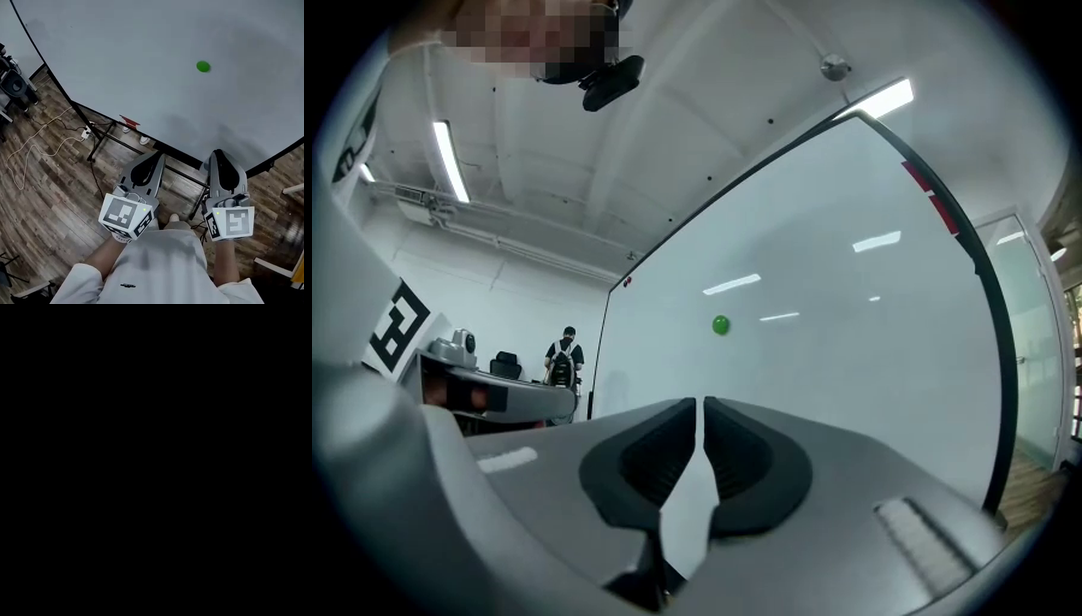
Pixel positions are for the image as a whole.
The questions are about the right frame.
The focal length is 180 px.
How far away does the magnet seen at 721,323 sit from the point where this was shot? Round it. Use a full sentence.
From the viewpoint of this photo, the magnet seen at 721,323 is 28 centimetres away.

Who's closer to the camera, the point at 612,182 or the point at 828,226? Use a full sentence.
The point at 612,182 and the point at 828,226 differ in depth, and the closer of them is the point at 828,226.

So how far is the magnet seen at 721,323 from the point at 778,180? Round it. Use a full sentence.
Between the magnet seen at 721,323 and the point at 778,180, the distance is 27 centimetres.

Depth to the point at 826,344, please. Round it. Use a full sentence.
The distance between the lens and the point at 826,344 is 17 centimetres.

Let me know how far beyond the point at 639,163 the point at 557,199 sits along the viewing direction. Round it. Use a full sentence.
The depth gap between the point at 639,163 and the farther point at 557,199 is 35 centimetres.

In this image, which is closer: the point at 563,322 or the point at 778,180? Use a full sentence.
Comparing the point at 563,322 and the point at 778,180, the smaller distance from the camera belongs to the point at 778,180.

